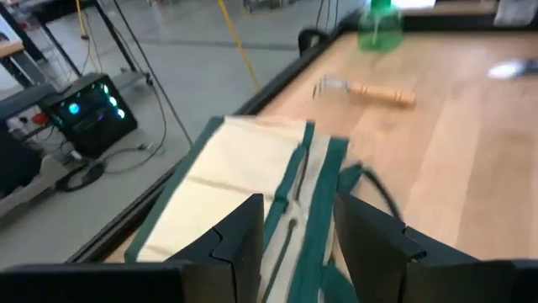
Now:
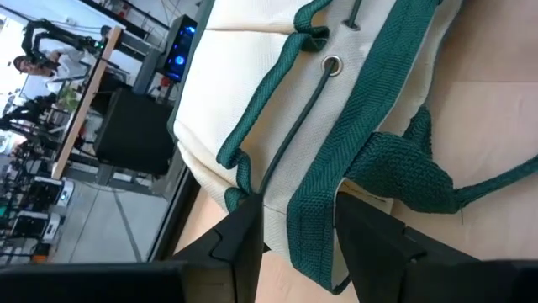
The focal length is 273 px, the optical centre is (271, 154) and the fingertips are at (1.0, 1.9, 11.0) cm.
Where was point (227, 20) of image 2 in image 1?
[211, 176]
